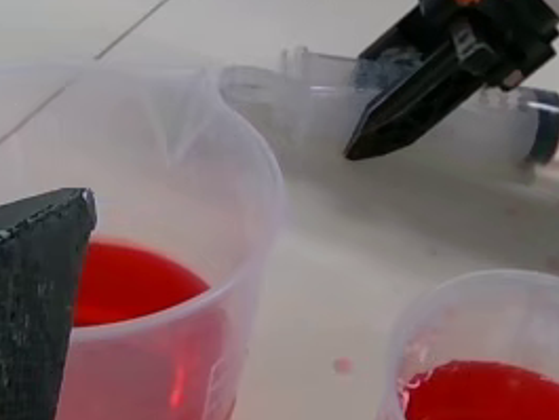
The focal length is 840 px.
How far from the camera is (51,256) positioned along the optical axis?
0.09m

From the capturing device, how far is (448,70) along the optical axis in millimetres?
330

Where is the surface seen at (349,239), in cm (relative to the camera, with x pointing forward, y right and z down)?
(33.4, 2.8, 1.2)

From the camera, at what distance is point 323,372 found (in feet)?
0.93

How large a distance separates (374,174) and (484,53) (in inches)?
2.97

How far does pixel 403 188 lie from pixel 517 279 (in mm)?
160

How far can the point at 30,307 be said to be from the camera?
0.270 ft

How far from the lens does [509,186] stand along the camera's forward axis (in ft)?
1.25

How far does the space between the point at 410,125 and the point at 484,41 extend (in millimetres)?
50

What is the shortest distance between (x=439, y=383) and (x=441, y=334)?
12mm

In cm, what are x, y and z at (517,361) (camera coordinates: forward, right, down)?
(21.6, 6.2, 3.9)

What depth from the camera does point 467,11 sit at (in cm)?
32.9

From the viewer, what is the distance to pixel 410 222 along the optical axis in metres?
0.35

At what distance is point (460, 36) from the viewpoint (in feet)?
1.07

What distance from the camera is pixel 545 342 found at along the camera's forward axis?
21.3 cm

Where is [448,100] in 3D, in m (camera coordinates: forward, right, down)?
(0.345, 0.071, -0.046)
